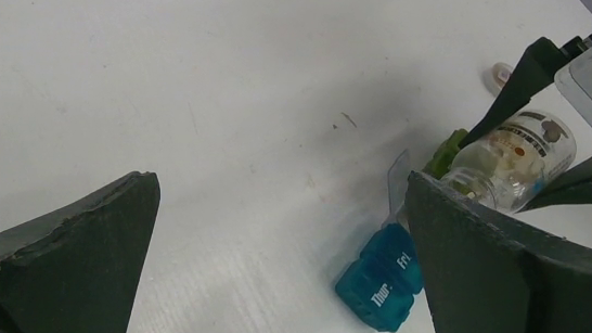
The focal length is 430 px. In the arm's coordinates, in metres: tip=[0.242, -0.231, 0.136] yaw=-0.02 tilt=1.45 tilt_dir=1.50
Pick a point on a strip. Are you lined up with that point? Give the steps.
Strip: pixel (382, 278)
Spot straight below the gripper: (204, 261)
Gap right in the picture: about 0.100 m
Gap up in the picture: about -0.005 m
Picture right, in the arm's axes = (cos(yaw), sin(yaw)) = (cos(-0.02), sin(-0.02)) = (1.000, -0.020)
Picture up, in the arm's axes = (-sin(yaw), cos(yaw)) = (0.020, 1.000)
Move = gap right * picture right + gap up * picture up = 0.100 * (1.000, -0.020) + (-0.005) * (0.020, 1.000) = (0.100, -0.007) m
Goal = tip + move = (0.242, -0.231) + (0.100, -0.007) = (0.342, -0.238) m
Distance to move = sqrt(0.100^2 + (-0.007)^2) = 0.100 m
Lined up (within 0.02 m)? 0.100 >= 0.02, so no
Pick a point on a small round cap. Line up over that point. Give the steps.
Small round cap: pixel (498, 74)
Spot straight below the gripper: (204, 261)
Gap right in the picture: about 0.263 m
Gap up in the picture: about 0.201 m
Picture right, in the arm's axes = (cos(yaw), sin(yaw)) = (cos(-0.02), sin(-0.02)) = (1.000, -0.020)
Picture up, in the arm's axes = (-sin(yaw), cos(yaw)) = (0.020, 1.000)
Move = gap right * picture right + gap up * picture up = 0.263 * (1.000, -0.020) + 0.201 * (0.020, 1.000) = (0.267, 0.196) m
Goal = tip + move = (0.242, -0.231) + (0.267, 0.196) = (0.509, -0.035) m
Distance to move = sqrt(0.267^2 + 0.196^2) = 0.331 m
Lined up before moving (within 0.02 m)? 0.331 >= 0.02, so no
